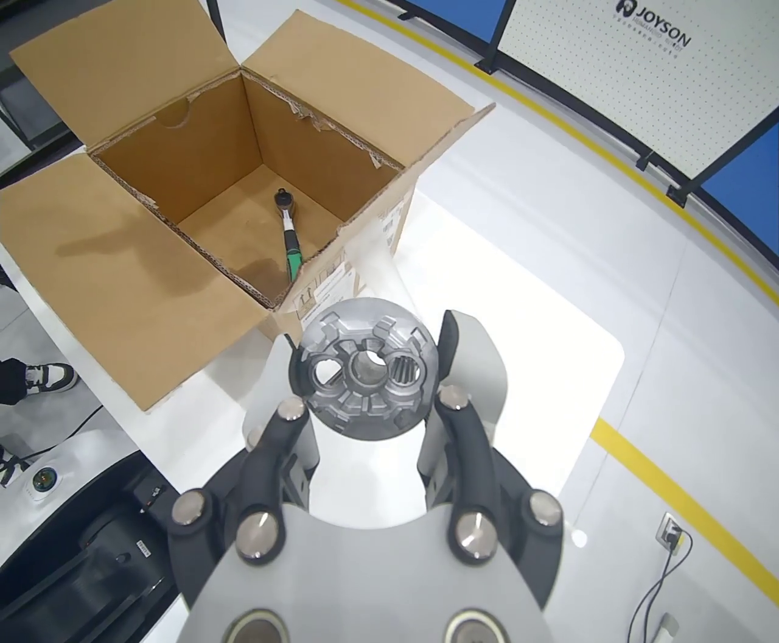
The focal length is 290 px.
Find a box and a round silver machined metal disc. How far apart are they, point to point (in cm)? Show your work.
Box: pixel (153, 240), depth ≈ 26.8 cm
Round silver machined metal disc: pixel (363, 391), depth ≈ 10.6 cm
Offset in the image plane ≈ 23.6 cm
Depth offset = 26.8 - 10.6 = 16.2 cm
Total distance = √(offset in the image plane² + depth offset²) = √(23.6² + 16.2²) = 28.6 cm
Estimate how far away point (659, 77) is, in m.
1.323
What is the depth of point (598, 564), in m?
0.915
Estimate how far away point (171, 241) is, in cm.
27.2
